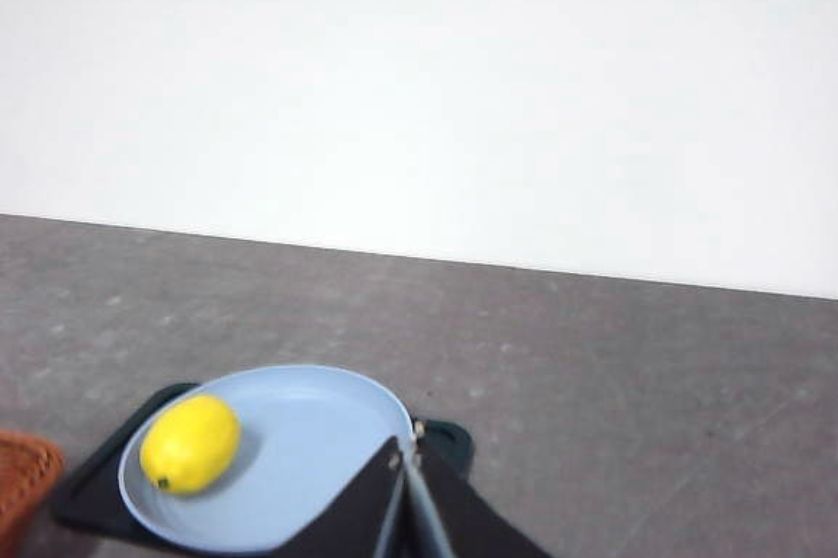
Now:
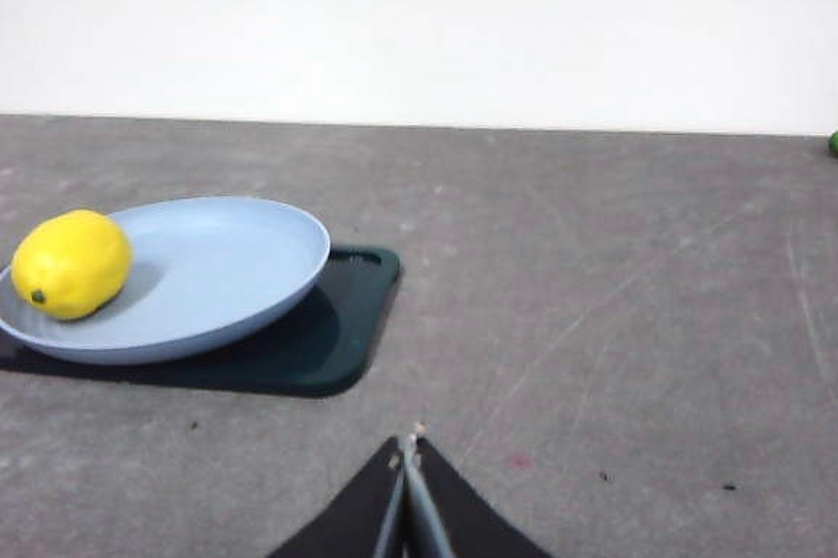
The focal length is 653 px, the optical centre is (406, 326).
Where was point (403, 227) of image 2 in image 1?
[472, 393]
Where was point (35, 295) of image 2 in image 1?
[161, 482]
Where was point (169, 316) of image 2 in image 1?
[268, 493]
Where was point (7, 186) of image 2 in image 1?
[117, 319]
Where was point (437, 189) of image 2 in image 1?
[504, 348]
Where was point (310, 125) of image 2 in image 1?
[384, 258]
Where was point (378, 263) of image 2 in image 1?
[452, 440]
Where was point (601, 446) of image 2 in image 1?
out of view
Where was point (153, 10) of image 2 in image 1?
[251, 152]
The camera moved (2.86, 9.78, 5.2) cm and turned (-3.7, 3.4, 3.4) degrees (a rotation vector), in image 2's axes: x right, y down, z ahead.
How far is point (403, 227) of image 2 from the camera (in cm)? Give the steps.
In image 1: (472, 393)
Lens distortion: small
Without the rotation = (472, 393) rotated by (3.7, -3.4, -3.4) degrees = (435, 348)
Shift in y = 348 - 227 = 121 px
Pixels from centre = 348 - 326 = 22 px
Depth = (focal length * move down - pixels from centre * move ahead) / shift = (653 * 9.78 - 22 * 5.2) / 121 = (6386.34 - 114.4) / 121 = 6271.94 / 121 = 51.8 cm
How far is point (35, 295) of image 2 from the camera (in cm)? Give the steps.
In image 1: (161, 482)
Lens distortion: small
Without the rotation = (161, 482) rotated by (3.7, -3.4, -3.4) degrees = (128, 457)
Shift in y = 457 - 295 = 162 px
Pixels from centre = 457 - 326 = 131 px
Depth = (focal length * move down - pixels from centre * move ahead) / shift = (653 * 9.78 - 131 * 5.2) / 162 = (6386.34 - 681.2) / 162 = 5705.14 / 162 = 35.2 cm
